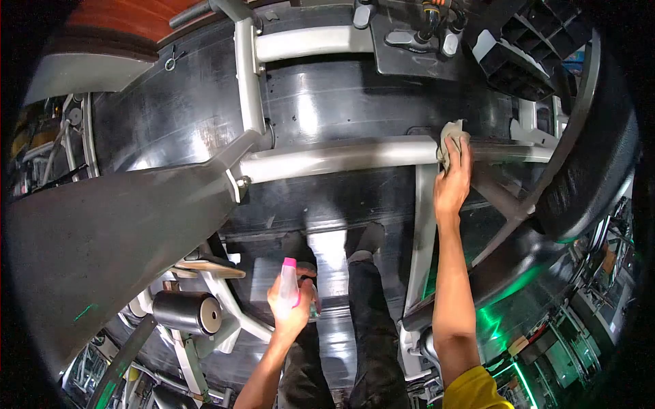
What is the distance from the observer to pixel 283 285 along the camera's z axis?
0.894 ft

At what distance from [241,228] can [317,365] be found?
61.4 centimetres

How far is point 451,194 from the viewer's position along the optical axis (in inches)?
13.31

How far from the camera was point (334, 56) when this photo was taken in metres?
0.587

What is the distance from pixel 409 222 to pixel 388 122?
407mm

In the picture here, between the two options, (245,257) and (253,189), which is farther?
(245,257)

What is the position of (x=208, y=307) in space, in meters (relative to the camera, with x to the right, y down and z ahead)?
(-0.299, 0.248, 0.425)

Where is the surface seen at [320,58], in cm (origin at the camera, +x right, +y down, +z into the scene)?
(-2.4, -52.8, 59.3)

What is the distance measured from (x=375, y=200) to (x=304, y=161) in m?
0.488

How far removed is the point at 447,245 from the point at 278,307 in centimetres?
30.1

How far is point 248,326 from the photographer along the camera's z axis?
100.2 centimetres

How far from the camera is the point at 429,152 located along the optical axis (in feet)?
1.349

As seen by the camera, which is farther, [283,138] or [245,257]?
[245,257]

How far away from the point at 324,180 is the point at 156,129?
79.7 cm

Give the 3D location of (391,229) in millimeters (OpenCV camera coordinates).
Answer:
(268, 84, 844)

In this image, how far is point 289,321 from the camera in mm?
278

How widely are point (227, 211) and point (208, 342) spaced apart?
0.718 metres

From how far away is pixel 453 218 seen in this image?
344 mm

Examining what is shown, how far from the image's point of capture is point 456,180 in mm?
329

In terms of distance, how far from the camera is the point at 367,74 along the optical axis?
619 mm
